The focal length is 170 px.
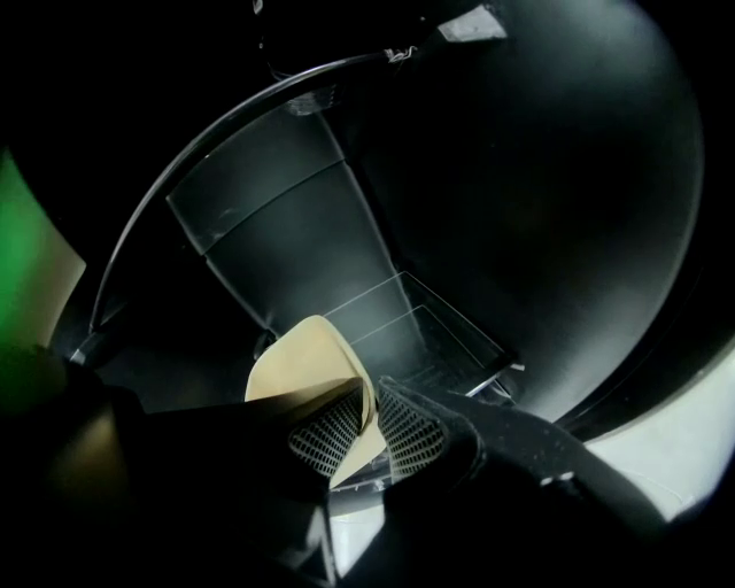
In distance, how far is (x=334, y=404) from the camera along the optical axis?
0.244ft

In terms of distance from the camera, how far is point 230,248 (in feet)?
0.791

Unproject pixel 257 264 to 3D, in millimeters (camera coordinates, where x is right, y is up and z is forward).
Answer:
(-190, 48, 265)

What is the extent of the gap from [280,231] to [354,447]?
288mm

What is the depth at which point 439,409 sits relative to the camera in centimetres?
6.5

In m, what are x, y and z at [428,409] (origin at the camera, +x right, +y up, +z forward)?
(0.026, -0.052, 0.066)

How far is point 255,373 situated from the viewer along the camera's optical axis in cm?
15.4

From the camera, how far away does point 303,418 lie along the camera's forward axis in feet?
0.206

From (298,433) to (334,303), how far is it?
0.891 ft

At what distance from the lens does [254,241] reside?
0.814 feet

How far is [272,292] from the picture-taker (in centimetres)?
29.1

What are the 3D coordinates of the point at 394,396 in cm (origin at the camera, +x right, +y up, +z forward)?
(1.3, -5.5, 8.3)

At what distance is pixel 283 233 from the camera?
0.255m

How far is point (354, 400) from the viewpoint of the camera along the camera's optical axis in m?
0.090

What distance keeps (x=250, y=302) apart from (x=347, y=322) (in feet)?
0.624

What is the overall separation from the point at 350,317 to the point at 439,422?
288 millimetres
